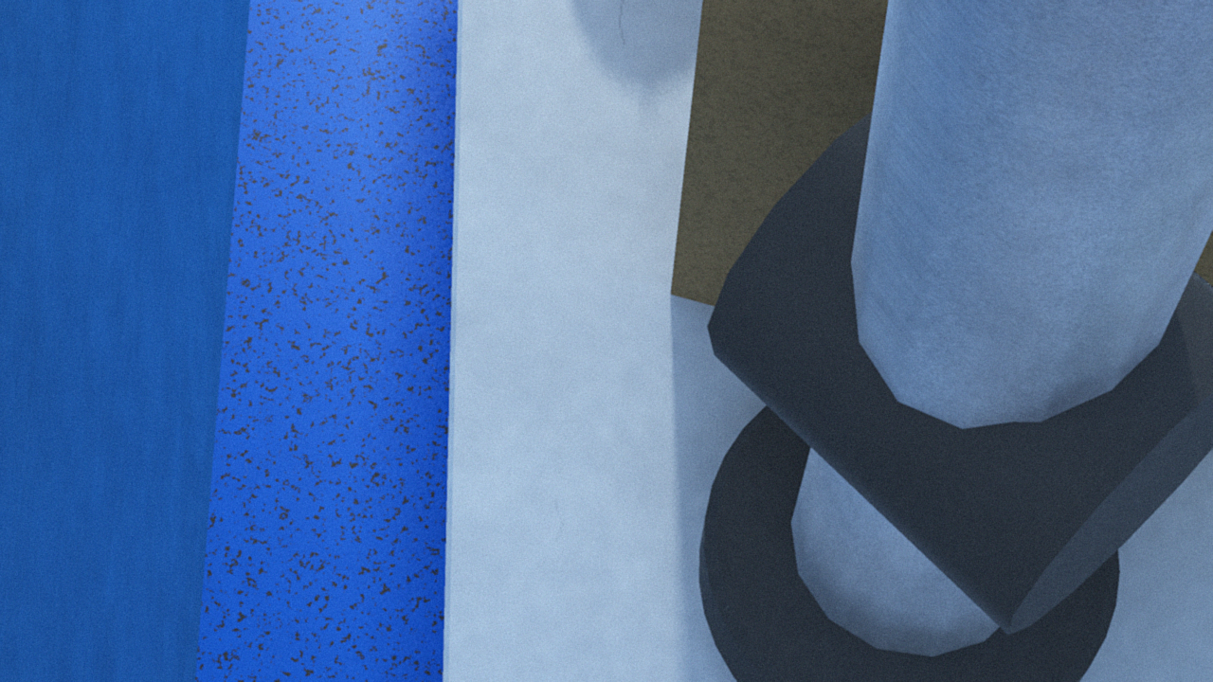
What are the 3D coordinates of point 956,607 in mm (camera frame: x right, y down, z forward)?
(108, 83, 654)

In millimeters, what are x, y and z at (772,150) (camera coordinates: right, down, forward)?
(55, -63, 694)

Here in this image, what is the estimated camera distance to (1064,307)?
47.4cm

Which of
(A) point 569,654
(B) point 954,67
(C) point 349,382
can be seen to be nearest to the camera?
(B) point 954,67

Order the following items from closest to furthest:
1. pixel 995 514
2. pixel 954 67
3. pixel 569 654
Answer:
pixel 954 67 → pixel 995 514 → pixel 569 654

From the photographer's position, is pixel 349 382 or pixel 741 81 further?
pixel 349 382

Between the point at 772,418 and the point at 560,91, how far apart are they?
181 mm

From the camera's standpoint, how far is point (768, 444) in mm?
727

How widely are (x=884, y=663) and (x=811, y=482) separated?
71mm

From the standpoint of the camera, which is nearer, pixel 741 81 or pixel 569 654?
pixel 741 81

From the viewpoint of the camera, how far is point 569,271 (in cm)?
79.9

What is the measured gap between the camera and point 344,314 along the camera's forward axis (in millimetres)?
1586

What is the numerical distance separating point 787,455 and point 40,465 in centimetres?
42.7

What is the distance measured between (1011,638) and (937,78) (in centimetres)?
32.0

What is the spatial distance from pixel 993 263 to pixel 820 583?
0.805 feet

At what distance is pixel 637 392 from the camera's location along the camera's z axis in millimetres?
775

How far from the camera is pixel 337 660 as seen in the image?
4.775 feet

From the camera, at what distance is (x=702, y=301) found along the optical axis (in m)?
0.793

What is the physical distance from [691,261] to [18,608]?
1.248 feet

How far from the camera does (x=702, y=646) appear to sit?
28.68 inches

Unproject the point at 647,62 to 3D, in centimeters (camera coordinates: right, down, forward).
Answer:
(1.7, -11.2, 84.6)

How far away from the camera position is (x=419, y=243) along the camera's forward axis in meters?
1.617
